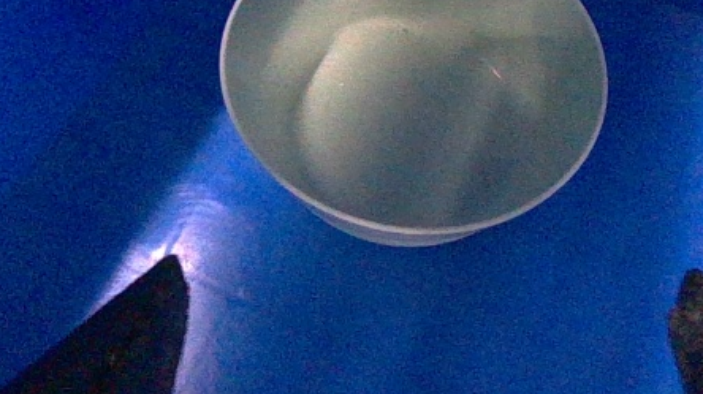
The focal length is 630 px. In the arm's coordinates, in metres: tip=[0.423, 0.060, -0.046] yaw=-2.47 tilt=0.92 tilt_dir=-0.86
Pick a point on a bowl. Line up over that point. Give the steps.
Bowl: pixel (415, 70)
Going straight down, the gripper lands at: (424, 341)
Gap right in the image ~ -0.001 m
Gap up in the image ~ 0.106 m
Image right, in the arm's axes = (cos(yaw), sin(yaw)) = (cos(-2.47), sin(-2.47)) = (-0.783, -0.622)
Image up, in the arm's axes = (-sin(yaw), cos(yaw)) = (0.622, -0.783)
Move = gap right * image right + gap up * image up = -0.001 * (-0.783, -0.622) + 0.106 * (0.622, -0.783) = (0.067, -0.082) m
New position = tip + move = (0.423, 0.060) + (0.067, -0.082) = (0.490, -0.022) m
Length of the move = sqrt(0.067**2 + (-0.082)**2) = 0.106 m
Lined up to begin with (within 0.02 m)? 0.106 >= 0.02, so no
